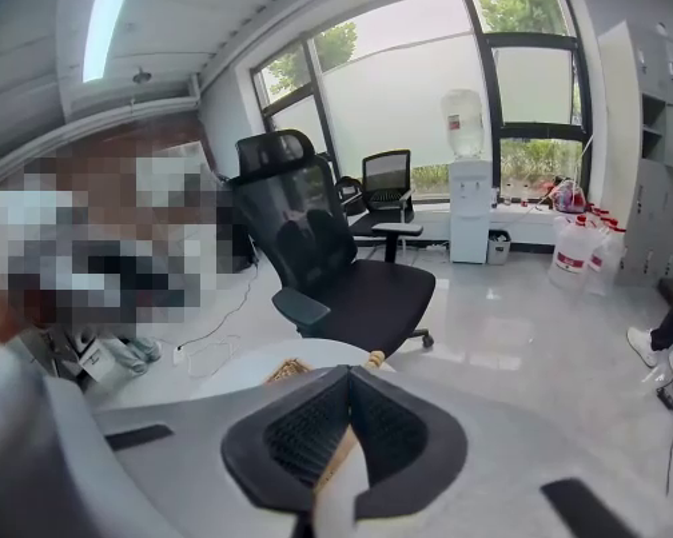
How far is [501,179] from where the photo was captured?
58.47 inches

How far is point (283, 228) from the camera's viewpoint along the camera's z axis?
0.819 m

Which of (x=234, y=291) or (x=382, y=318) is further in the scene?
(x=234, y=291)

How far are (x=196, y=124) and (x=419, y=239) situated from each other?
3.776 metres

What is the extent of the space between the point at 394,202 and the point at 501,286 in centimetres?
114.8

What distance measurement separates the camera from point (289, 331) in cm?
146.4

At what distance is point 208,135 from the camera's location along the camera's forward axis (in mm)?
2648

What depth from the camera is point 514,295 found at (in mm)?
1127

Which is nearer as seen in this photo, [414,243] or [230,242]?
[414,243]

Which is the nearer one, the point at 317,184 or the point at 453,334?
the point at 317,184

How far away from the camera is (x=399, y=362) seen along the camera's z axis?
102.9 centimetres

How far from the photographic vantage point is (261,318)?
5.531ft

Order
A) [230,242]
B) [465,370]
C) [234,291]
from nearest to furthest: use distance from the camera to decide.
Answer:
[465,370], [234,291], [230,242]

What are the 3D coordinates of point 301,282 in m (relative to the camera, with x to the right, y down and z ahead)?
(-0.154, 0.058, 0.869)

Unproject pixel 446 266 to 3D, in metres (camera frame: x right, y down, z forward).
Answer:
(0.975, -0.023, 1.637)

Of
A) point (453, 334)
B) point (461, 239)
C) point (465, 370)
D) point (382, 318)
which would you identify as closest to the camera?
point (382, 318)

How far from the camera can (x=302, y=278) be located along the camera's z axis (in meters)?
0.875

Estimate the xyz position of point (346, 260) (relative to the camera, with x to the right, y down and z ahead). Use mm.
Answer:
(53, -43, 1062)

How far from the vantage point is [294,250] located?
84.7 cm

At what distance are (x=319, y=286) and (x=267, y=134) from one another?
72.1 cm

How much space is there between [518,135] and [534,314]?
155.0cm

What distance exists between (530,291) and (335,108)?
261.5 cm

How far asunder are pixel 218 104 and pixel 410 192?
3052 mm
